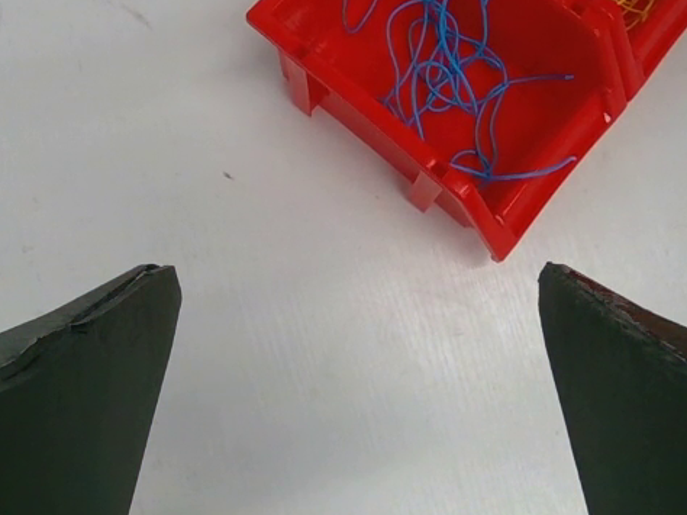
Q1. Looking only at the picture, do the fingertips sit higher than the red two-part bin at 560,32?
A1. No.

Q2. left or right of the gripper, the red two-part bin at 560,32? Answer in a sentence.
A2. In the photo, the red two-part bin at 560,32 is found to the right of the gripper.

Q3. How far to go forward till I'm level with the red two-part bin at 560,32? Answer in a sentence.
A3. Counting only the direction the gripper points, the red two-part bin at 560,32 is ahead of the jaw tips by 20.0 centimetres.

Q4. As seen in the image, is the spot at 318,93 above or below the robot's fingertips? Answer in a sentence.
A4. In the image, the spot at 318,93 is above the robot's fingertips.

